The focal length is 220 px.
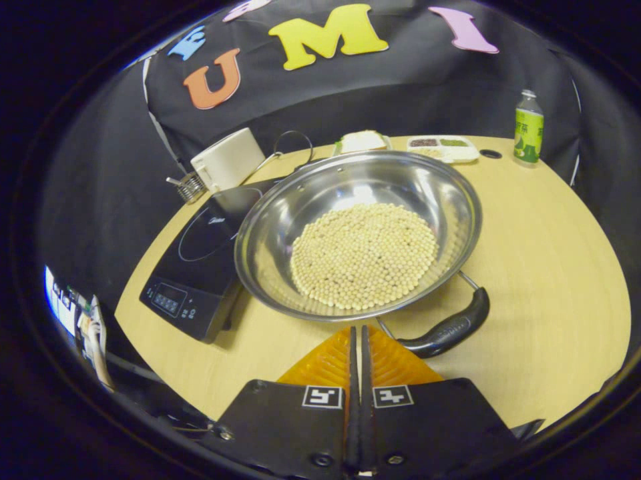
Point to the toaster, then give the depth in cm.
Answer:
(226, 161), 54.5 cm

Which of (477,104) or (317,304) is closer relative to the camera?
(317,304)

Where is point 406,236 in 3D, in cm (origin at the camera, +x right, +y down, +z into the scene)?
(10.4, -0.5, 24.8)

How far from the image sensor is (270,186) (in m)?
0.41

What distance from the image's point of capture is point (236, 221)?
355 millimetres

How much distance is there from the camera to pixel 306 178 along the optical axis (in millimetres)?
333

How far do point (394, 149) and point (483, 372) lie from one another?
552 mm

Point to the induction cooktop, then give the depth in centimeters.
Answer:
(197, 256), 32.2 centimeters

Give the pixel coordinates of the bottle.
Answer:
(528, 127)

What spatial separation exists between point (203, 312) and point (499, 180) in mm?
529

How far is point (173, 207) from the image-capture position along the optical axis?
0.87 meters

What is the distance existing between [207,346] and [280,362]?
0.13 metres

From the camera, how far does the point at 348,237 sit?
28.1cm

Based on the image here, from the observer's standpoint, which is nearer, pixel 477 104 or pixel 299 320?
pixel 299 320

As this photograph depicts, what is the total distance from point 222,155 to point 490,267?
66.3 centimetres

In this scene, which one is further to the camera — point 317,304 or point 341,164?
point 341,164

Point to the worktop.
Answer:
(547, 267)

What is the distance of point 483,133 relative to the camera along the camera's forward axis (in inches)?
19.47

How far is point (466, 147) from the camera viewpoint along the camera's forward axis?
36.8 centimetres

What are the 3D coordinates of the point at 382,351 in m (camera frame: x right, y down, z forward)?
(0.032, 0.071, 0.102)

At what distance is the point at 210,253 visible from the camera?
31.4 cm

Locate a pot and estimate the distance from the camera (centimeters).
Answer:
[358, 233], 28.1 centimeters
